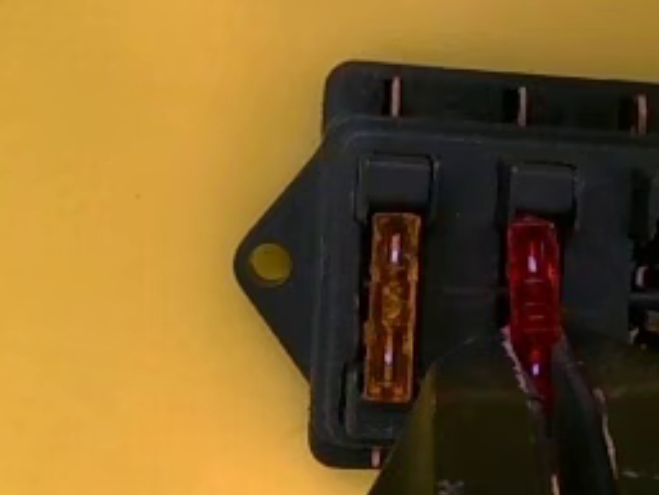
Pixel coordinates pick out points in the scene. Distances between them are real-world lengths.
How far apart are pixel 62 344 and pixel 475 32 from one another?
6.3cm

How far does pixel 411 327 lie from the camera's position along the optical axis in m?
0.099

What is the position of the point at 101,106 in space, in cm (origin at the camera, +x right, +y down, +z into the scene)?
(-2.7, -1.7, 12.4)

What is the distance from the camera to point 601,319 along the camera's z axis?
102 millimetres

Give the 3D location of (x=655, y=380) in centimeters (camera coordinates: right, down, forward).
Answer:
(2.8, 1.2, 8.6)

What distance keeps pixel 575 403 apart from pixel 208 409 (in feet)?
0.180

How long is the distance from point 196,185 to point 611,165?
0.051m

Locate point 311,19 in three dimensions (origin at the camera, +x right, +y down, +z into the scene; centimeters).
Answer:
(-0.2, -2.7, 12.4)

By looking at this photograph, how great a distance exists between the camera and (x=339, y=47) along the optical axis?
0.124 metres

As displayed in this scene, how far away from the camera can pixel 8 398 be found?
0.127 m

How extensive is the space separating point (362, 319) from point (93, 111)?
0.045 m

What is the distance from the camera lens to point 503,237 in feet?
0.331

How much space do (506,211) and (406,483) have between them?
36 mm

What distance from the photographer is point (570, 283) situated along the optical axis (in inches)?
4.01

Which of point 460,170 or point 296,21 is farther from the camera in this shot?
point 296,21

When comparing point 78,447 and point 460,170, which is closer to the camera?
point 460,170

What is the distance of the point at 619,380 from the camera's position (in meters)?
0.086

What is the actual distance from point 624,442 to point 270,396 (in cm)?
6.1

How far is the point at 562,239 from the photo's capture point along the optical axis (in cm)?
10.1

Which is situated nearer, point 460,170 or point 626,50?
point 460,170

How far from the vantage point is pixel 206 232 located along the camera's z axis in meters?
0.125
